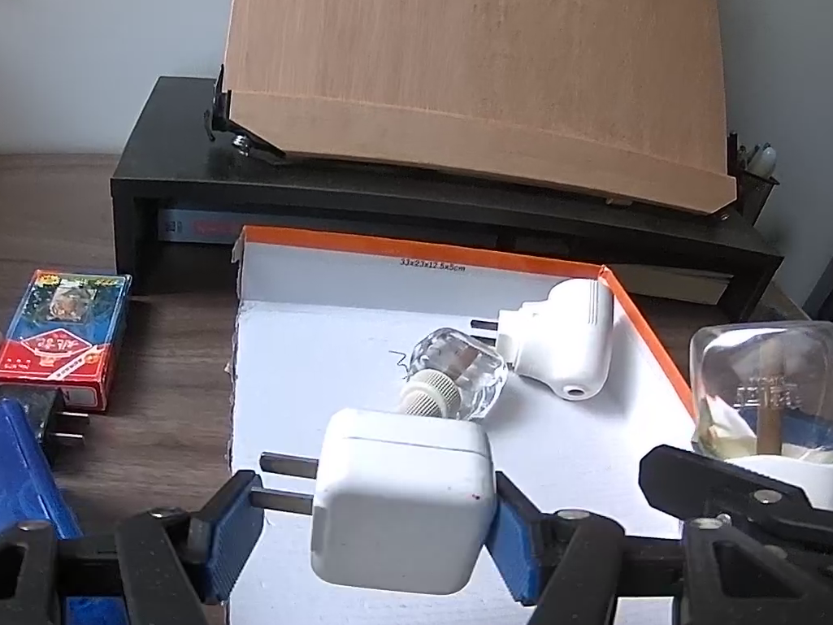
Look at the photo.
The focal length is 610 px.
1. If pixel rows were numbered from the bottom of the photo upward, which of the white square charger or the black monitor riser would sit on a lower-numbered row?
The white square charger
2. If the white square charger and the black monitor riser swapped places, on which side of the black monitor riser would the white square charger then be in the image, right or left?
Left
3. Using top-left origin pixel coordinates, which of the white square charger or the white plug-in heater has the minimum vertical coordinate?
The white plug-in heater
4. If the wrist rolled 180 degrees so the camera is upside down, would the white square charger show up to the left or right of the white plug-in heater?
Right
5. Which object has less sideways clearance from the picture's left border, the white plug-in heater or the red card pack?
The red card pack
